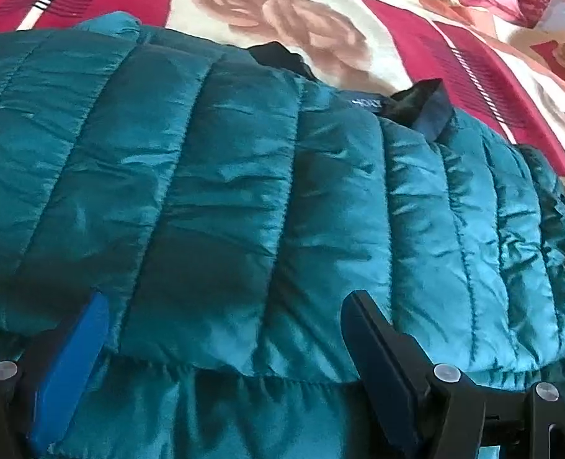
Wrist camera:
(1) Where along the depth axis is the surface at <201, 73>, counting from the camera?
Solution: 0.179 metres.
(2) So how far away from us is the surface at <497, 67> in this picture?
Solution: 0.456 metres.
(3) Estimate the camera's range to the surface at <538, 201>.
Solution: 0.237 metres.
